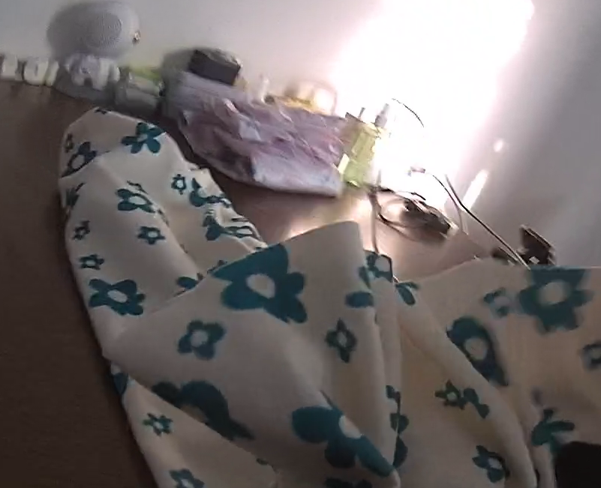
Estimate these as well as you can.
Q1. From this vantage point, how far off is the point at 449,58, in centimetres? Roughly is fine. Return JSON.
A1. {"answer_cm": 87}

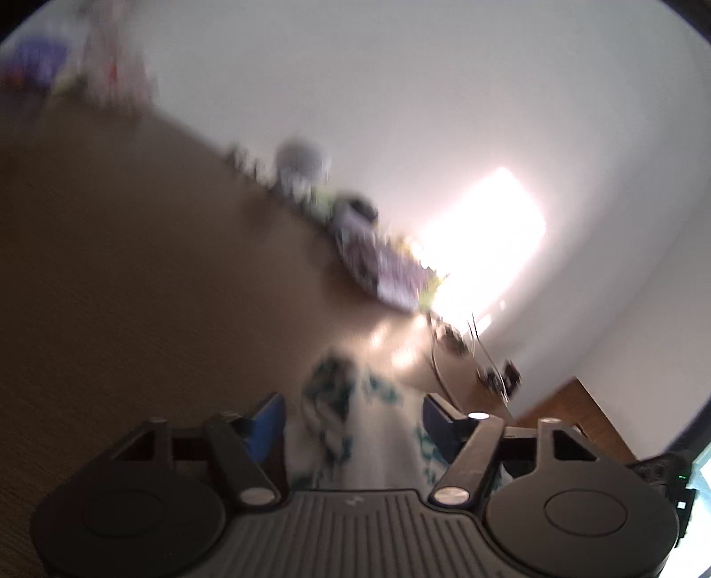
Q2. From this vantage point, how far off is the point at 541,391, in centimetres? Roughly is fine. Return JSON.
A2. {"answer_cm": 124}

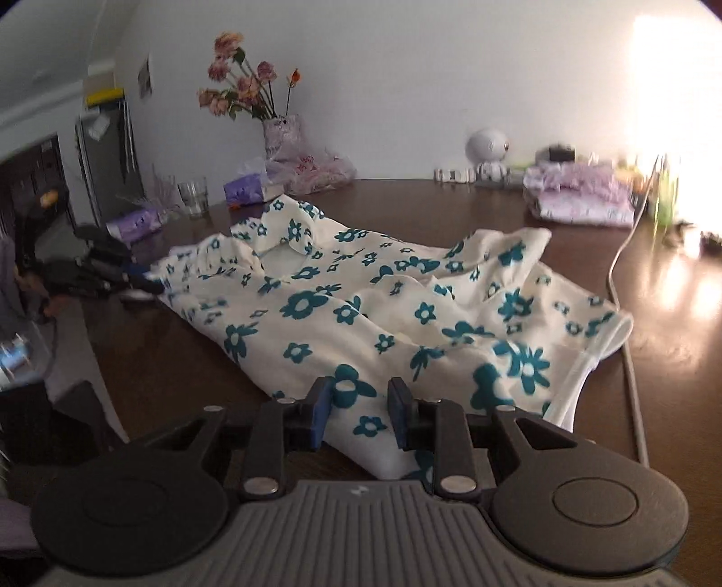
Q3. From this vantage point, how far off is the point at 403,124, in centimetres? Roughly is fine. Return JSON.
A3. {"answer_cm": 79}

